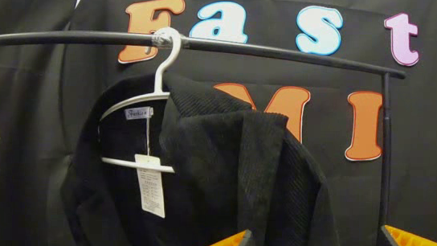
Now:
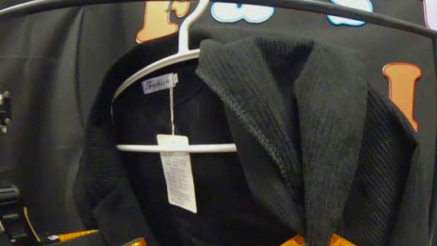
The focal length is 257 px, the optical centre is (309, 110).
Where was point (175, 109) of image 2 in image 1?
[150, 135]
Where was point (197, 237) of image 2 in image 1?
[161, 239]
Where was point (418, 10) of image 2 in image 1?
[384, 40]
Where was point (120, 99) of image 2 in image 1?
[106, 120]
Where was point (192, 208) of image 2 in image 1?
[161, 214]
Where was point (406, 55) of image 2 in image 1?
[371, 83]
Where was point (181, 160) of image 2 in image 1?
[154, 176]
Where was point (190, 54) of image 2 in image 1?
[163, 95]
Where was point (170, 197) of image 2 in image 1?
[143, 204]
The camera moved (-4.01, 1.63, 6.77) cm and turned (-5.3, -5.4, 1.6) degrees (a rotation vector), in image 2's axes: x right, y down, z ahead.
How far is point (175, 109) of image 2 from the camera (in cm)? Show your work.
Same point in image 1: (150, 135)
Lens distortion: too large to triangulate
Depth by eye ≈ 25.6 cm
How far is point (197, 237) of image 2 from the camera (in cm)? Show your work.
Same point in image 1: (161, 239)
Lens distortion: too large to triangulate
Depth by eye ≈ 26.6 cm
